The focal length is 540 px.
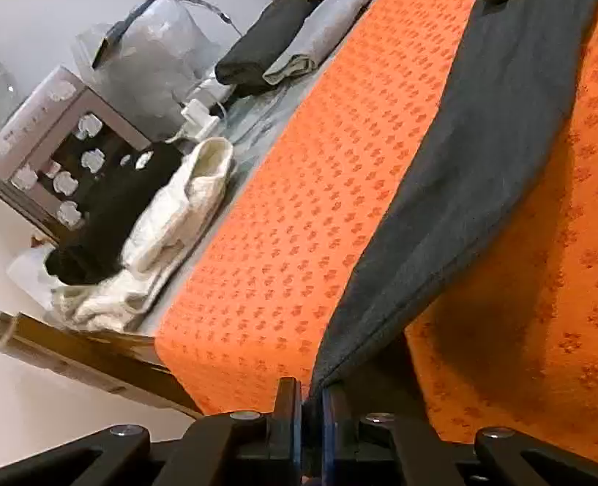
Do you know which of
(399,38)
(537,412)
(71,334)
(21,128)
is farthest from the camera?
(21,128)

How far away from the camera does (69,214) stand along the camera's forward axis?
3.370 ft

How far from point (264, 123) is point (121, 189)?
245 millimetres

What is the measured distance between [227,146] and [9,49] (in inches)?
33.29

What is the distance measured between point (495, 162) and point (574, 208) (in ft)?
0.203

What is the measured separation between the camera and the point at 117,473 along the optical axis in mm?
72

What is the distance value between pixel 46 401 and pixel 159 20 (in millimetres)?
888

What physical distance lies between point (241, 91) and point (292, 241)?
59.8cm

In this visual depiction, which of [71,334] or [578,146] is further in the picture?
[71,334]

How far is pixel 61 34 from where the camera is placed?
125.0cm

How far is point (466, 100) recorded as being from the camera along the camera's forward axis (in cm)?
39.5

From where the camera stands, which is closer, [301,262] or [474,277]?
[474,277]

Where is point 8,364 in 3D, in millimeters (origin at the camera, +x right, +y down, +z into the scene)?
(-669, 272, 1104)

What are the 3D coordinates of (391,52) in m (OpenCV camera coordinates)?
(0.110, -0.228, 0.617)

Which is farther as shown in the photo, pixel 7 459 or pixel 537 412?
pixel 7 459

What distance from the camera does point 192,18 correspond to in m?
1.086

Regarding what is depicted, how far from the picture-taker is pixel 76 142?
1.043 metres

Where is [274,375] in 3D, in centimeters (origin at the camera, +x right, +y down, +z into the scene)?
(-1.8, 9.7, 39.5)

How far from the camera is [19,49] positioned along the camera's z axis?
118.2 cm

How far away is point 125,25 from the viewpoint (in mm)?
1056

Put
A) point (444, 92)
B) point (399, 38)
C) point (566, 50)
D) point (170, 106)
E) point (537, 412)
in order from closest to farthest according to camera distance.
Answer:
1. point (537, 412)
2. point (566, 50)
3. point (444, 92)
4. point (399, 38)
5. point (170, 106)

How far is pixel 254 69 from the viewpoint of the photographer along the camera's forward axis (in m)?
0.903

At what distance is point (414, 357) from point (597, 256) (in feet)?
0.366
